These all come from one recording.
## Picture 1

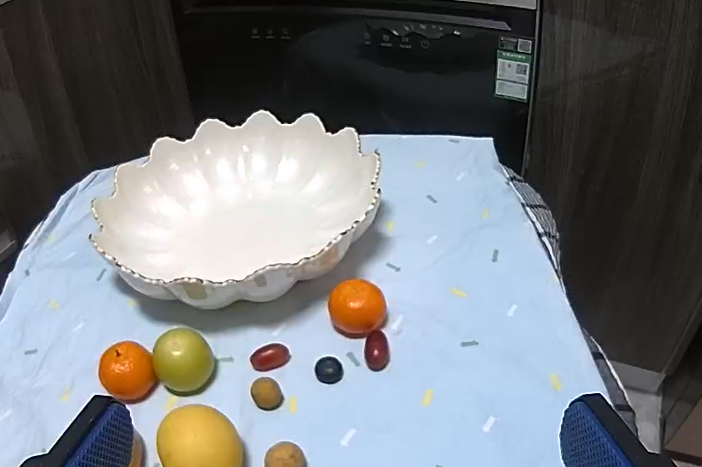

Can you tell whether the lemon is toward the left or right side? left
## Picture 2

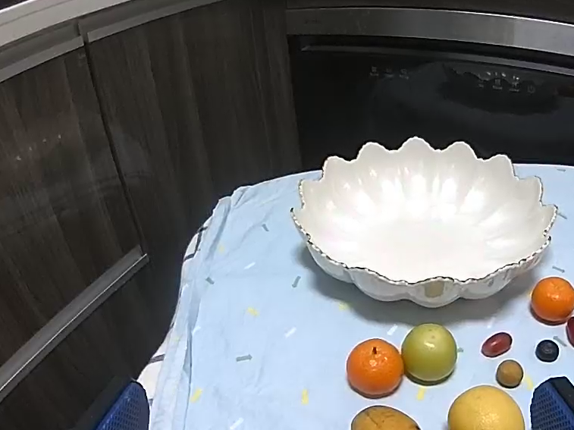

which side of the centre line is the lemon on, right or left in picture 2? right
